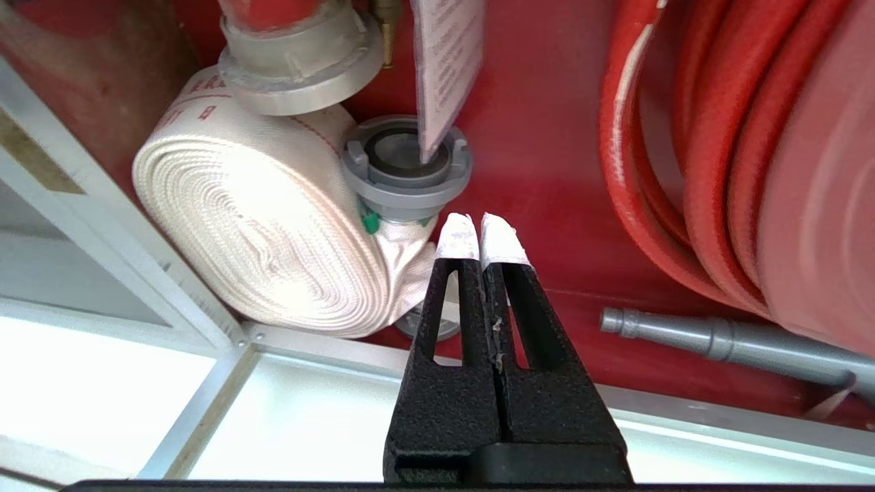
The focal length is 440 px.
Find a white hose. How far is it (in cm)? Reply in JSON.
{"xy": [244, 193], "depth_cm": 35.9}
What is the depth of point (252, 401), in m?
0.471
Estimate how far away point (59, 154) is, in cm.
31.6
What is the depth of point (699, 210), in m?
0.235
